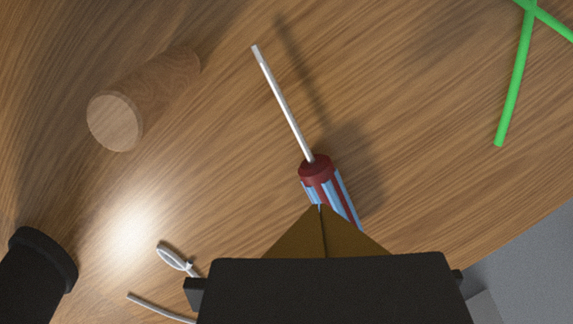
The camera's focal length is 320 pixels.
Depth estimate for the spot at (147, 286), please. Give it in millimeters. Just the number.
Answer:
283
how far is the spot at (147, 286) from the spot at (149, 212) in real life
Give it in millimeters. Just the number.
Answer:
105
Along the viewing direction, how far away is the cylinder seen at (141, 98) in millimeters? Just the number.
Answer:
106
